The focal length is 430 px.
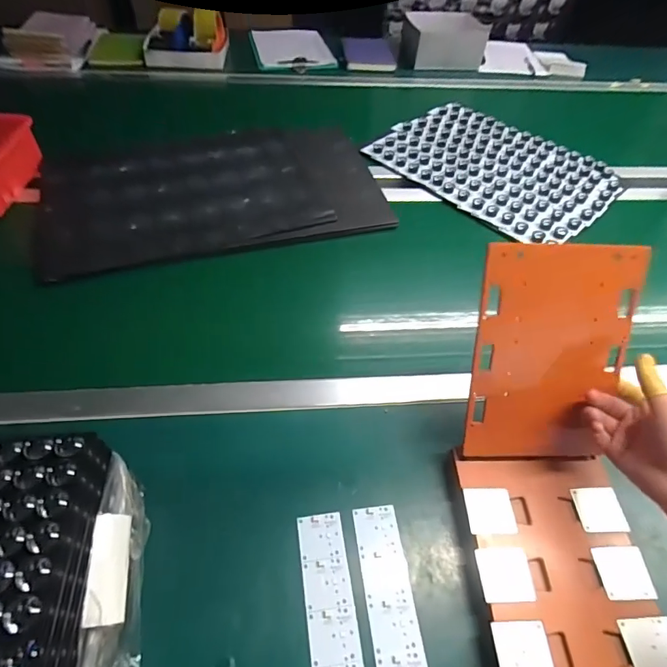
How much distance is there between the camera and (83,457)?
0.36 m

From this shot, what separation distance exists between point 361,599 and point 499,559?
14.2 centimetres

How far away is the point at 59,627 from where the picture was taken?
11.87 inches

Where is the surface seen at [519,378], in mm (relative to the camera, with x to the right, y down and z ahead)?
(196, 47, 452)

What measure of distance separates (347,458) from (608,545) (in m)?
0.28

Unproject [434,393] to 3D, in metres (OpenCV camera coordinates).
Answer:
(0.140, 0.082, 0.593)

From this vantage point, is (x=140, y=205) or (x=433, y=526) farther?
(x=140, y=205)

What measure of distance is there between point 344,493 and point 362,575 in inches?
3.37

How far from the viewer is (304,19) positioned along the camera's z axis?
2204mm

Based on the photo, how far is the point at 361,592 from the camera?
430mm

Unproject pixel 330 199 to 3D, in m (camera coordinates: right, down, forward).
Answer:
(-0.006, -0.252, 0.806)

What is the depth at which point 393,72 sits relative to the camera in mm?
1169

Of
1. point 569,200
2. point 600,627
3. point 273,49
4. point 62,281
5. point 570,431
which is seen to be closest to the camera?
point 600,627

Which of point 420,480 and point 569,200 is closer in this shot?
point 420,480

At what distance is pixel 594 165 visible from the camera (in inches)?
35.78

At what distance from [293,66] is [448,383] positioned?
3.283 ft

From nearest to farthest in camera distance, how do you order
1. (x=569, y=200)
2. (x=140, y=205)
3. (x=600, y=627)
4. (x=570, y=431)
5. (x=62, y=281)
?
1. (x=600, y=627)
2. (x=570, y=431)
3. (x=62, y=281)
4. (x=140, y=205)
5. (x=569, y=200)

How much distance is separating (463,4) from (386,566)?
8.366ft

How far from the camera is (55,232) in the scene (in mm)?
687

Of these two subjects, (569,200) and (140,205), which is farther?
(569,200)

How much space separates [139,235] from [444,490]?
0.61 metres

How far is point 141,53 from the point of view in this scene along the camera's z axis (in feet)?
3.62

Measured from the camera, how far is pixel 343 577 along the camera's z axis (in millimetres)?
438
